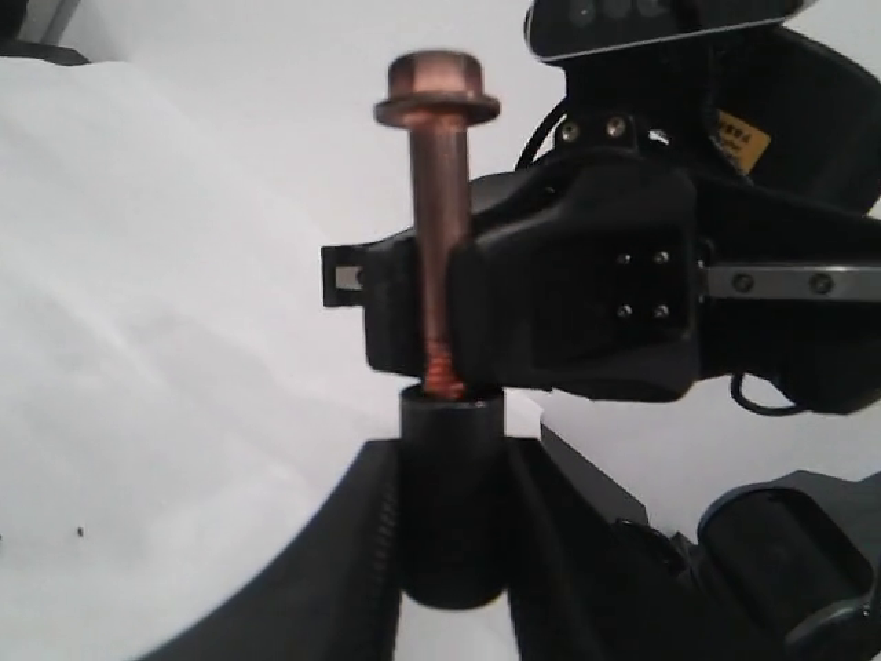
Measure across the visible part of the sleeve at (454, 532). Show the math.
True span ≈ 3.1 cm
Edges: (453, 609), (458, 401)
Span in pixels = √((458 - 453)² + (609 - 401)²) = 208 px
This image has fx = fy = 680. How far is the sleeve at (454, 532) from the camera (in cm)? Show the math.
Depth = focal length × true span / span in pixels = 680 × 3.1 / 208 = 10.1 cm
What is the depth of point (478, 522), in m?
0.103
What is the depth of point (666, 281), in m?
0.134
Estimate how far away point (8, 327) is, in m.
0.340
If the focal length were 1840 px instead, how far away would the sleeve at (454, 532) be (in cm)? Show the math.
Depth = focal length × true span / span in pixels = 1840 × 3.1 / 208 = 27.4 cm
